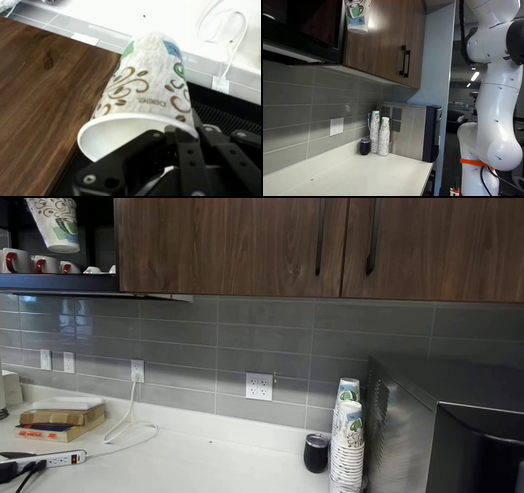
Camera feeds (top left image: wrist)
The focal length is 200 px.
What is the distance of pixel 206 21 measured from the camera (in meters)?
0.865

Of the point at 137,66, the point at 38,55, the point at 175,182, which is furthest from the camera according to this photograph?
the point at 38,55

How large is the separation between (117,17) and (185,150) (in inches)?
39.64

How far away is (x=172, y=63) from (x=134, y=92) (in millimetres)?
49

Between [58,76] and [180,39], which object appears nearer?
[58,76]

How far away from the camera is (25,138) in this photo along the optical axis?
0.838 feet

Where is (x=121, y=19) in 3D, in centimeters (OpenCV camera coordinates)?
(-4.3, -38.6, 99.5)

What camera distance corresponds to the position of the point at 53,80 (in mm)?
312

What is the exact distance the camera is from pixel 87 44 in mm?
365

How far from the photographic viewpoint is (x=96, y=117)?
0.122 m

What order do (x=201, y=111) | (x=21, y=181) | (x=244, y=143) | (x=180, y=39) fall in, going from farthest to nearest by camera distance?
(x=180, y=39) > (x=201, y=111) > (x=21, y=181) > (x=244, y=143)

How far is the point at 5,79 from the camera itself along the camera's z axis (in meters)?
0.307

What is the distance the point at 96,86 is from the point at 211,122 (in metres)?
0.196

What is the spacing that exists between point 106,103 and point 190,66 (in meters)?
0.804

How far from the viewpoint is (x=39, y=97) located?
0.958ft

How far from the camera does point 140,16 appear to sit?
965mm

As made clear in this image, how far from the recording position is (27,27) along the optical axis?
379 mm

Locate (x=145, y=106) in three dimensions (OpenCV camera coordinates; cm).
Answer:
(0.9, 0.5, 11.7)

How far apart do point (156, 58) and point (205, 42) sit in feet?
2.946

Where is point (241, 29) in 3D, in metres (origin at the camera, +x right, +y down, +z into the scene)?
(0.482, -0.300, 0.835)

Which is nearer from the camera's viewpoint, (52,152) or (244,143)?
(244,143)

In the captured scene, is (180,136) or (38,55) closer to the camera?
(180,136)

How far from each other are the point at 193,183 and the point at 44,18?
1100 millimetres
